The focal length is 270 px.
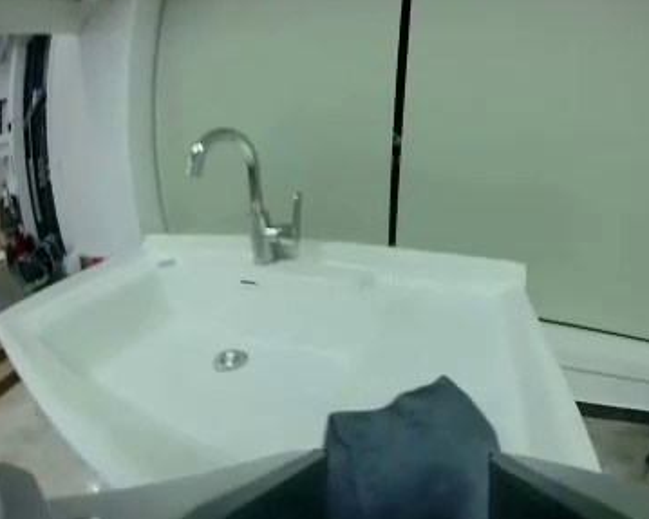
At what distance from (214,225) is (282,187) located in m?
0.57

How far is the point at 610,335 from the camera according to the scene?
28.89 inches

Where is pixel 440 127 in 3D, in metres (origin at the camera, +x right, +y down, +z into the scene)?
(0.415, -0.533, 0.981)

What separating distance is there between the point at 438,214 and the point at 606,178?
68.8 cm

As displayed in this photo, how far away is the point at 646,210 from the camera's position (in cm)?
59.7

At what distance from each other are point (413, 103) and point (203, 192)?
1.27 metres

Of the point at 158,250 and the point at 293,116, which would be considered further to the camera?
the point at 293,116

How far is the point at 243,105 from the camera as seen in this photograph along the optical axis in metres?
1.42

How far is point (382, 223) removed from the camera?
120.1 cm

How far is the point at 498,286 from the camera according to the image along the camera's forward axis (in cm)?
39.0

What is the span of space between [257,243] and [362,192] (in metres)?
0.76

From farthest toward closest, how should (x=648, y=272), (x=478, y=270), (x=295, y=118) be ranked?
1. (x=295, y=118)
2. (x=648, y=272)
3. (x=478, y=270)

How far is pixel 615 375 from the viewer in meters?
0.63

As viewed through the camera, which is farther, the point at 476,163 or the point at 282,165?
the point at 282,165

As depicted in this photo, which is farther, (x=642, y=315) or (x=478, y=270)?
(x=642, y=315)

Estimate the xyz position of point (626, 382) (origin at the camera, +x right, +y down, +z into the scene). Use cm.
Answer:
(123.2, 45.5, 59.5)

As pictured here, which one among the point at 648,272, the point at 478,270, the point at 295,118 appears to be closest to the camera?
the point at 478,270

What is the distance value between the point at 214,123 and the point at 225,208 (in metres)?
0.48

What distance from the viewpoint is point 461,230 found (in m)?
1.02

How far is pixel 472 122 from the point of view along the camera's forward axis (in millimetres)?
911

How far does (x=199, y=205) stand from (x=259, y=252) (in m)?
1.39

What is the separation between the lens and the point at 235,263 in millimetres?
597

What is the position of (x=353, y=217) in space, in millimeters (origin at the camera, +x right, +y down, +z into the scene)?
(127, -191, 1262)
